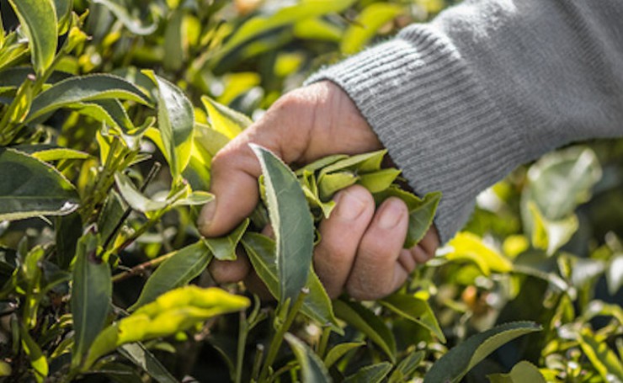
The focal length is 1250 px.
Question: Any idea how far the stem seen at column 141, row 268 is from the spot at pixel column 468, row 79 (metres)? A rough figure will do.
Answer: 0.20

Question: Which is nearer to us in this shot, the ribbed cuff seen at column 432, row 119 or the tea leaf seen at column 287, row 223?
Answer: tea leaf

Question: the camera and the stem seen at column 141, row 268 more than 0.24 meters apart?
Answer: yes

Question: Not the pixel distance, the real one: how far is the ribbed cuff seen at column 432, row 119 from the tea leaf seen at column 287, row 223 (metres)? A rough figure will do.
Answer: 0.14

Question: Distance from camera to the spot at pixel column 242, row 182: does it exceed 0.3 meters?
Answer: yes

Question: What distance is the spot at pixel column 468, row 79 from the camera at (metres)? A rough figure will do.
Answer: 0.64

